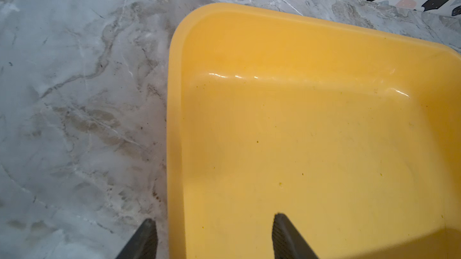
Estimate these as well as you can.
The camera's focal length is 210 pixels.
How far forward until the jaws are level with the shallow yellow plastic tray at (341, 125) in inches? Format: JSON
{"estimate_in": 4.9}
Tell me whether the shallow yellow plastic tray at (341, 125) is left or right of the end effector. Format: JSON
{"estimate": "right"}
